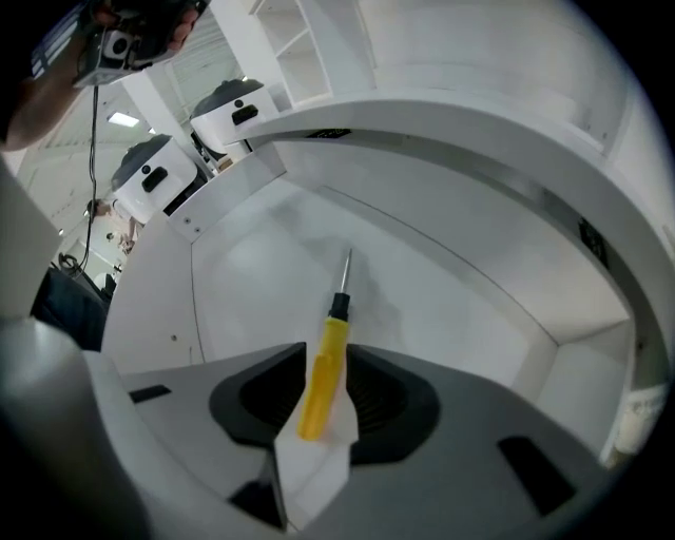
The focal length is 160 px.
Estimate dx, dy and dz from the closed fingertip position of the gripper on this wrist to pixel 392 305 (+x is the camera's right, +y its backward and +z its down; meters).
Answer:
(0.061, -0.025, -0.022)

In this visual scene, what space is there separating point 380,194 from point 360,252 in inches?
2.94

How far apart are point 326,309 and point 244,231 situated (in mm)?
208

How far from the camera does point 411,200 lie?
14.2cm

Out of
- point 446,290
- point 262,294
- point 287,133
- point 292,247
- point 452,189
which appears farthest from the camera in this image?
point 287,133

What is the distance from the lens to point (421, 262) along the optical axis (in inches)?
5.63

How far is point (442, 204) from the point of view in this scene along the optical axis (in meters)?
0.116

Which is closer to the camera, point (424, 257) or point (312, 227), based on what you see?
point (424, 257)

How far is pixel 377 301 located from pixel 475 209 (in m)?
0.111

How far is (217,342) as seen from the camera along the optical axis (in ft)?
0.514

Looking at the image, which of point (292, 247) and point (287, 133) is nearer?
point (292, 247)

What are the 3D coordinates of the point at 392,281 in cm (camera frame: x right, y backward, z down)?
(5.7, -14.2, 1.1)

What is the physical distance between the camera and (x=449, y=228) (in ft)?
0.410

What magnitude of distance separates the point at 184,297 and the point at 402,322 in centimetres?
29.1

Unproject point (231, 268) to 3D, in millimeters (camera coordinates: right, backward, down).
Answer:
(-147, -214, -2)

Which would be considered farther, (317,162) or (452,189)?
(317,162)

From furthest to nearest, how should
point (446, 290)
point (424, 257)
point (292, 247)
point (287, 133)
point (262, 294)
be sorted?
point (287, 133), point (292, 247), point (262, 294), point (424, 257), point (446, 290)

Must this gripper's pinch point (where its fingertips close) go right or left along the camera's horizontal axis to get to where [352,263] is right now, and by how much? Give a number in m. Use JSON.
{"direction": "right", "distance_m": 0.029}

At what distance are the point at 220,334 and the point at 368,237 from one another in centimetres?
20.8

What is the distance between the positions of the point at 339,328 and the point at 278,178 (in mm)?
352

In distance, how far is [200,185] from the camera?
77.5 centimetres

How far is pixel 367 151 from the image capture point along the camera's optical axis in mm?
139

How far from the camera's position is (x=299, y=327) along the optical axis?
143 mm

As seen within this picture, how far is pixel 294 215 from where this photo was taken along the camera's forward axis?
23.3cm

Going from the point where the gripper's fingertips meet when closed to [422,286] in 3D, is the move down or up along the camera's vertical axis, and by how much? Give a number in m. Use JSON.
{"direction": "up", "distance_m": 0.038}

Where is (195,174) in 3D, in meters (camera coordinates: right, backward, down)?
(-0.852, -0.728, -0.600)

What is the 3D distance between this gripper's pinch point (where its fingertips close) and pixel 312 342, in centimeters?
3.0
